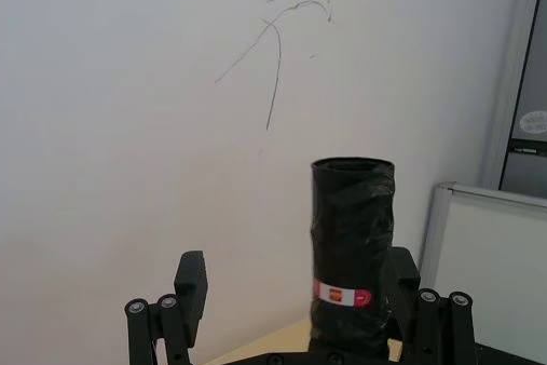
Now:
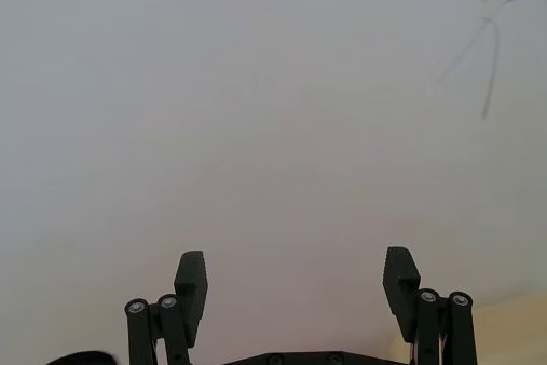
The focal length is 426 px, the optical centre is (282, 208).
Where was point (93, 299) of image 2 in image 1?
out of view
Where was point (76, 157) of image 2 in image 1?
out of view
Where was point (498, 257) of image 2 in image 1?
[284, 280]
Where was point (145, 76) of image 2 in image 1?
out of view
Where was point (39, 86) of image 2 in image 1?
out of view
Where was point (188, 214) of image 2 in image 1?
out of view
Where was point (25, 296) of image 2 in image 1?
out of view
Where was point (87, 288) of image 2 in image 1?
out of view
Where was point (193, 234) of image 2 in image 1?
out of view
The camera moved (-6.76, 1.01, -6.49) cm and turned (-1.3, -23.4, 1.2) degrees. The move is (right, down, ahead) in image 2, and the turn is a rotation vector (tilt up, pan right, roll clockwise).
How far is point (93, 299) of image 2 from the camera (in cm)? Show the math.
Same point in image 1: out of view, so can't triangulate
Estimated depth ≈ 33.8 cm
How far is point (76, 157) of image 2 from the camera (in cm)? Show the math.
Same point in image 1: out of view, so can't triangulate
Estimated depth ≈ 31.2 cm
